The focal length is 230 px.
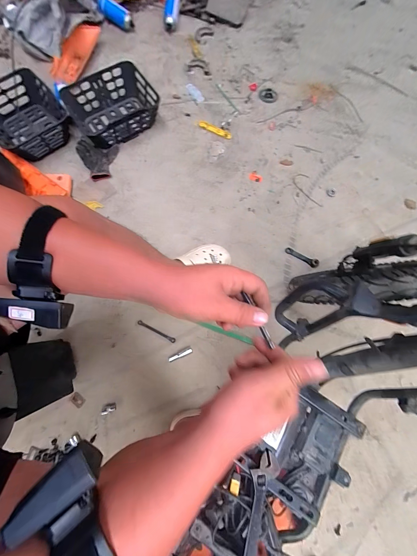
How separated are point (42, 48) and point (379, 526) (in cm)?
202.4

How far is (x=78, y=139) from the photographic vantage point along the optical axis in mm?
911

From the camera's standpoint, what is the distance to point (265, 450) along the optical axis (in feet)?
1.46

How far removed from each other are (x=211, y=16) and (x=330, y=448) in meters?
1.73

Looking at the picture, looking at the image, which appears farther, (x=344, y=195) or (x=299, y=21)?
(x=299, y=21)

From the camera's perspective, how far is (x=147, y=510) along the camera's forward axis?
18.2 centimetres

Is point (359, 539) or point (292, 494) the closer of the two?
point (292, 494)

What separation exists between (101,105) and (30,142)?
1.005 ft

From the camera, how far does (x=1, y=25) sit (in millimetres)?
966

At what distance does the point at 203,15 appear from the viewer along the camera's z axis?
1.09m

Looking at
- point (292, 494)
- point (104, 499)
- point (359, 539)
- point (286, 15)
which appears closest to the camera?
point (104, 499)

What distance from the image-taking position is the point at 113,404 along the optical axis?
704 millimetres

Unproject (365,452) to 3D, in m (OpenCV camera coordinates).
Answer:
(0.472, 0.527, 0.698)

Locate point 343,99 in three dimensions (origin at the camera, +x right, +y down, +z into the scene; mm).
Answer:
(608, -806, 1047)

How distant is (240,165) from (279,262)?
1.407ft

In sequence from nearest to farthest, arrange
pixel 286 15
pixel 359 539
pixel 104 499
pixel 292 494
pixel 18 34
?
1. pixel 104 499
2. pixel 292 494
3. pixel 359 539
4. pixel 18 34
5. pixel 286 15

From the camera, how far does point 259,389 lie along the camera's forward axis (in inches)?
8.55

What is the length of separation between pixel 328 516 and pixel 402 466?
266 mm

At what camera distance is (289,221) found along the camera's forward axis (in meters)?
0.89

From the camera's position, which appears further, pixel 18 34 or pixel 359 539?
pixel 18 34

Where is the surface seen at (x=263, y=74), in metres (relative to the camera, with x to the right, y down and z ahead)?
(0.254, -0.936, 1.068)

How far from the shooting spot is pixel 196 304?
0.775 feet

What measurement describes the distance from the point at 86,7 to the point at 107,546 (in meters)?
1.64
